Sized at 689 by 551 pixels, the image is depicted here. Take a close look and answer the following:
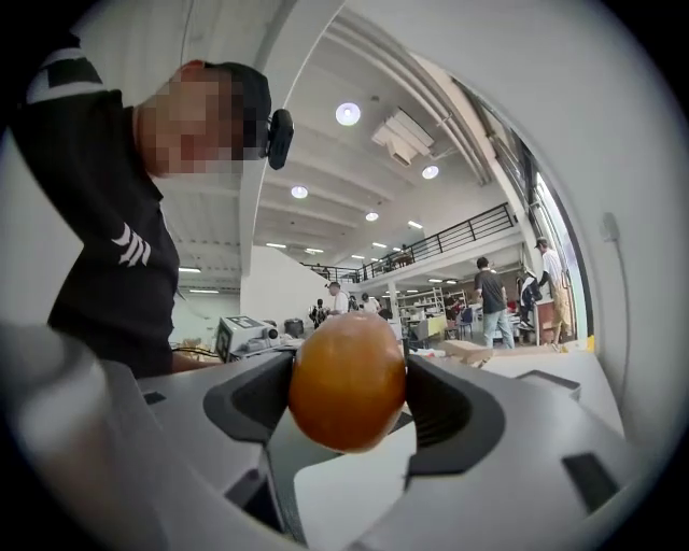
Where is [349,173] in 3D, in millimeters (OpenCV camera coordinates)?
(73, -3146, 4588)

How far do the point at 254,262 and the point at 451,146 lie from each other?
6.288 meters

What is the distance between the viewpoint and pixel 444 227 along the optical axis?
4.979m

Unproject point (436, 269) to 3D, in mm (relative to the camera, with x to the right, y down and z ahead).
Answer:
(3052, -174, 5134)

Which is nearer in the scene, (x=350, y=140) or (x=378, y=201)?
(x=350, y=140)

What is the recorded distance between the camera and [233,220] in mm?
2046

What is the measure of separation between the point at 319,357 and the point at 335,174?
18.039ft

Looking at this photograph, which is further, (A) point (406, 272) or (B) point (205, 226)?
(A) point (406, 272)

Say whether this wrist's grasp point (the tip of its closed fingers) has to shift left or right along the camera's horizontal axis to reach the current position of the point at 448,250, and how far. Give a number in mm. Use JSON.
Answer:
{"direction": "right", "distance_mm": 3252}

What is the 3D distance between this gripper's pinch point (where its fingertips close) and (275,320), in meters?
4.649

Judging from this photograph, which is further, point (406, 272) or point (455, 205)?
point (406, 272)

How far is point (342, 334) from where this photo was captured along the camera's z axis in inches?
3.27

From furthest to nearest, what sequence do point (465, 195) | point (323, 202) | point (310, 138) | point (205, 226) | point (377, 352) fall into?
point (323, 202), point (465, 195), point (310, 138), point (205, 226), point (377, 352)

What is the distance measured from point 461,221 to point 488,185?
140.7 cm

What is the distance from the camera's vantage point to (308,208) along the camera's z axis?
5.792 m

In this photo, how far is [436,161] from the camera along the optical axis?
4053 mm

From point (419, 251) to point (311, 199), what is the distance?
440.4cm

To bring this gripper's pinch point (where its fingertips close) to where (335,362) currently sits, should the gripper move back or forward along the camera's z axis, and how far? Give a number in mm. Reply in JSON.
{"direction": "back", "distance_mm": 35}

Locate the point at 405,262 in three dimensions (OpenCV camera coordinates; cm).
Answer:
(238.6, -51.7, 642.0)

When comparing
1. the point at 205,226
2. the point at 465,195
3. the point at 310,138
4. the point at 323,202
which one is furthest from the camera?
the point at 323,202

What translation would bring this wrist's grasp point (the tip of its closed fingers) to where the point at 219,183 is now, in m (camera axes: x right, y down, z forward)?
(-1.308, -0.993, 1.180)

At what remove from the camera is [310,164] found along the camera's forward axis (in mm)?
4097

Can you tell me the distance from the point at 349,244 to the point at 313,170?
12.511 ft

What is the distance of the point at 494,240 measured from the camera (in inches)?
137.77

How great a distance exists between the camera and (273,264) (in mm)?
4701

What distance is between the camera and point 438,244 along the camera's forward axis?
5.165 m

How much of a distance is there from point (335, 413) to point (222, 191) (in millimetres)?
1986
